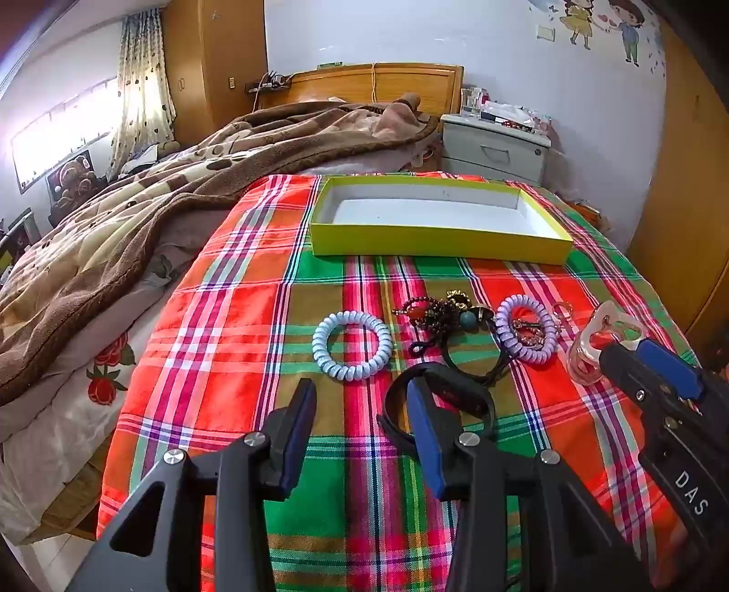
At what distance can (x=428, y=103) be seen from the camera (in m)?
1.05

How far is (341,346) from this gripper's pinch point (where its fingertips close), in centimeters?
5.9

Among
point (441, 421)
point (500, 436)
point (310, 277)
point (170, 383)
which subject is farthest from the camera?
point (310, 277)

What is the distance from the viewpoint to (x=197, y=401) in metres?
0.15

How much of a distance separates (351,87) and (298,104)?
33.8 centimetres

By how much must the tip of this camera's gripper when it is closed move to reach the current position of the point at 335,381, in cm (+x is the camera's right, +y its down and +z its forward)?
(-1.5, 0.7, 3.8)

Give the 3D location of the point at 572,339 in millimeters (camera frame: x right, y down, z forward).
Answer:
(175, 22, 182)

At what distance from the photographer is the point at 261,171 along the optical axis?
0.51m

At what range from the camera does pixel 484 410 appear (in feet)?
0.45

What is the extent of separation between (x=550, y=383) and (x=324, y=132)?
45.42 inches

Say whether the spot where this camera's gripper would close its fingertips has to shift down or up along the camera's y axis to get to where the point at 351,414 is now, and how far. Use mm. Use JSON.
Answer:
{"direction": "down", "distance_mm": 23}

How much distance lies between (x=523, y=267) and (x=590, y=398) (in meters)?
0.15

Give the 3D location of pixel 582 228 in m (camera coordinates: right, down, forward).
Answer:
(0.342, -0.131, 0.318)

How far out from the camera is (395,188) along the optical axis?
35.0cm

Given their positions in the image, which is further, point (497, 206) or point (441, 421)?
point (497, 206)

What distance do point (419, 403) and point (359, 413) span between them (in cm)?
6.3

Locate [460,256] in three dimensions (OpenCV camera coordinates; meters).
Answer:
(0.096, -0.054, 0.254)

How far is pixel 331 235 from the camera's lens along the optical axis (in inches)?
9.66

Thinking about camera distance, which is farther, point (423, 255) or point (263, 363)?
point (423, 255)

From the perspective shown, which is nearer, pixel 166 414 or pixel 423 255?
pixel 166 414

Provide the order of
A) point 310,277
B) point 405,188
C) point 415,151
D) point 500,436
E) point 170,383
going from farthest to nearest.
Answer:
point 415,151 → point 405,188 → point 310,277 → point 170,383 → point 500,436

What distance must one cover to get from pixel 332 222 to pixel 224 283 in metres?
0.14

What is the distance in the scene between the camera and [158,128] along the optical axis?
1.51 meters

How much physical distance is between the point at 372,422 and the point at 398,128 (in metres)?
0.93

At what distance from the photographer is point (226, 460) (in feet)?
0.21

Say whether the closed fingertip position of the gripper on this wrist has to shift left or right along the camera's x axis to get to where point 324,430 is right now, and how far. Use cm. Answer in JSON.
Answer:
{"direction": "left", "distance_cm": 2.0}

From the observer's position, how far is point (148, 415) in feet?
0.45
